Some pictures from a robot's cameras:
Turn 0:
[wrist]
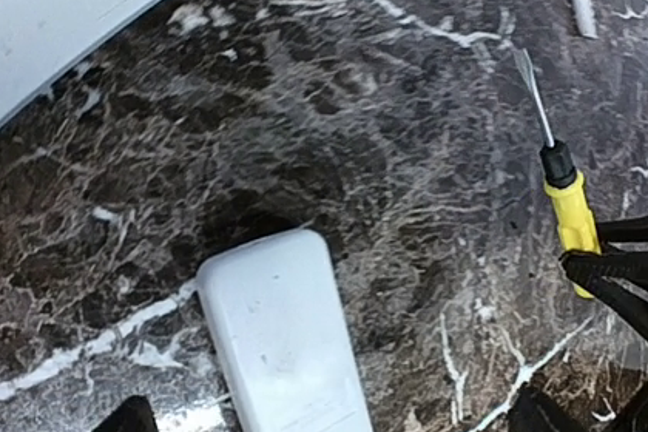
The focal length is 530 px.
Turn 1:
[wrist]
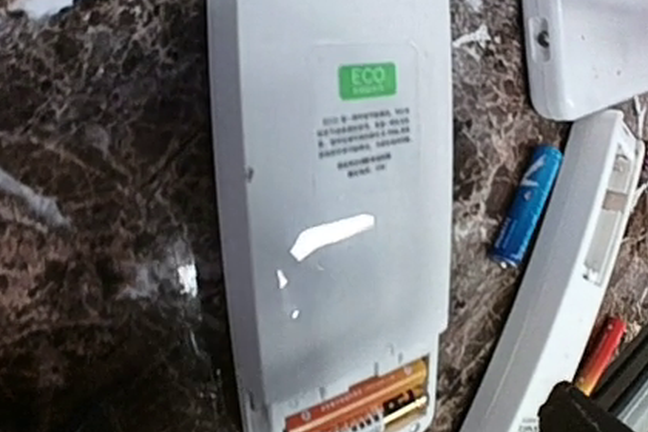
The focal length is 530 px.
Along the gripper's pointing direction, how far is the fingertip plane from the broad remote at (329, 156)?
2.9 centimetres
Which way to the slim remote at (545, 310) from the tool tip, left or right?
right
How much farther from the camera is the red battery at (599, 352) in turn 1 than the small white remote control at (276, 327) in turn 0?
2.9 centimetres
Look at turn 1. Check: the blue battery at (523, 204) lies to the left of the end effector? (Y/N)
N
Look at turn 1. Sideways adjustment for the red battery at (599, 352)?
right 13.0 centimetres
